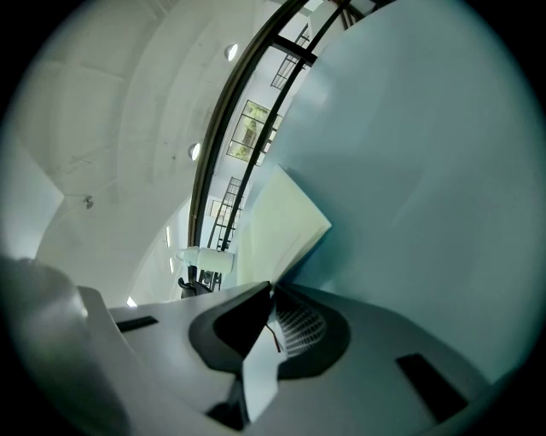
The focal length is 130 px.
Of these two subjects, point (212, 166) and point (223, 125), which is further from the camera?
point (212, 166)

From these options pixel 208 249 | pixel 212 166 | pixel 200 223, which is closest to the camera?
pixel 208 249

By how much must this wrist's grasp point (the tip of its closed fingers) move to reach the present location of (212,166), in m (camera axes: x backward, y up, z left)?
(-0.428, 0.291, 0.281)

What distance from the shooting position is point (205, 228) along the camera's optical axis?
491.6 cm

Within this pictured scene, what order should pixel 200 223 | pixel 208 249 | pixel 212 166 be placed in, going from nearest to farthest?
pixel 208 249 → pixel 212 166 → pixel 200 223

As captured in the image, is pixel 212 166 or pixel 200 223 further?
pixel 200 223

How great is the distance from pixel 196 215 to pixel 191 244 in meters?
0.230

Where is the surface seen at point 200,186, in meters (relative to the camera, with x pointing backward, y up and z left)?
(-0.561, 0.150, 0.360)

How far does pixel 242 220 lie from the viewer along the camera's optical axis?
484 millimetres

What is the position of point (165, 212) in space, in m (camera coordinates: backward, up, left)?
(-2.701, 0.138, 2.803)

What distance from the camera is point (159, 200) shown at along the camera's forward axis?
9.288 ft

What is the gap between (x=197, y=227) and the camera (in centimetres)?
68.2

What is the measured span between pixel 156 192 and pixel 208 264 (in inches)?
167.34

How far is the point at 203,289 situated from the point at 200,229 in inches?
17.22

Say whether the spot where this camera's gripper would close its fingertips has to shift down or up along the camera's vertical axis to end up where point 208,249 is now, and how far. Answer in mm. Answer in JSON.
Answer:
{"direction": "down", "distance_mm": 64}

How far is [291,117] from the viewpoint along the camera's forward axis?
0.985 ft

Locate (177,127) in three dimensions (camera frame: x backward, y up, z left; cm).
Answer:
(-310.1, 302.2, 326.5)

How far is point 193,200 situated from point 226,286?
1.486 ft

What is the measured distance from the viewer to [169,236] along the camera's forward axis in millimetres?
4109

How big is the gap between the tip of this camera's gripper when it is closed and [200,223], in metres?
0.709

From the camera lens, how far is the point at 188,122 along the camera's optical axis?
347.7 cm

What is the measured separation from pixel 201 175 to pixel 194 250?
0.346m

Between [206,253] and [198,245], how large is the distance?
0.433 meters

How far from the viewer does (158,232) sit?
220.8cm

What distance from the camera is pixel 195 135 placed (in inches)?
171.62
